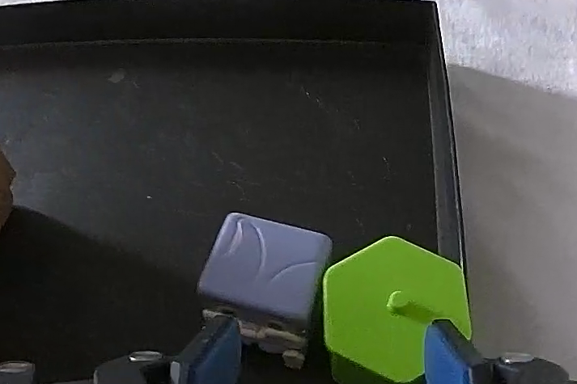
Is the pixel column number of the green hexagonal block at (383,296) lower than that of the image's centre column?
No
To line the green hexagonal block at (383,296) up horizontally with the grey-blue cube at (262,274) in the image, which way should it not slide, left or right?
Right
